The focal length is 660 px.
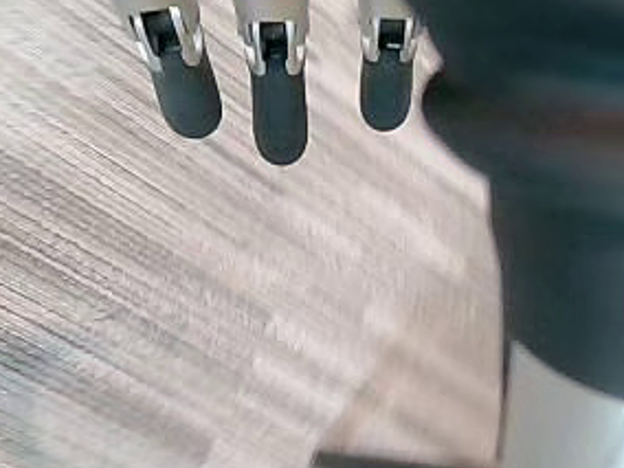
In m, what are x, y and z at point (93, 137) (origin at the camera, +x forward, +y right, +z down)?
(0.609, -0.197, -0.088)

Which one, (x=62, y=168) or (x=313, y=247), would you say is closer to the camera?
(x=62, y=168)

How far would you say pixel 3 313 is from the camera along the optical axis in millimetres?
548

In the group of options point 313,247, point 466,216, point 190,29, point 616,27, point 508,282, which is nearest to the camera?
point 616,27

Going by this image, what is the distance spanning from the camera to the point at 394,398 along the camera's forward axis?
2.335 ft

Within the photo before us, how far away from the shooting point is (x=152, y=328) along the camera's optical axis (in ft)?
1.979

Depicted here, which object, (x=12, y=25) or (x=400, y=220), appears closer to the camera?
(x=12, y=25)

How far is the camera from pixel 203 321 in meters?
0.628

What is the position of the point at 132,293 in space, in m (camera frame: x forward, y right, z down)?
(0.601, -0.160, 0.053)

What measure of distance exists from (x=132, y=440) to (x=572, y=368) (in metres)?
0.569

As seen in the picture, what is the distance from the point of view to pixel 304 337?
675 millimetres

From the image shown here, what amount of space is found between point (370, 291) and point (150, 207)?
0.824 feet

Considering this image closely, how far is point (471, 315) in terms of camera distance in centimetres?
78.7

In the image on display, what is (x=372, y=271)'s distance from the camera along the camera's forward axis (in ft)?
2.391

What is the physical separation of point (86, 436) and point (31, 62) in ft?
1.072

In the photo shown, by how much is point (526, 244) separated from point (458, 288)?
0.739m

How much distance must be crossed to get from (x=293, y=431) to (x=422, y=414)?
6.26 inches

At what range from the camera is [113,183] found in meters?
0.610

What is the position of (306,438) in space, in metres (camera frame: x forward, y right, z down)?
(0.656, -0.005, 0.201)

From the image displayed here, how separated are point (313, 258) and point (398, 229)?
0.120 metres

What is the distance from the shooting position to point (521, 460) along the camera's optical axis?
0.075m

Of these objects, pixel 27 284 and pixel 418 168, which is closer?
pixel 27 284

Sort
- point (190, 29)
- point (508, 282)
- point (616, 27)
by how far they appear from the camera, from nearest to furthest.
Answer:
point (616, 27) → point (508, 282) → point (190, 29)
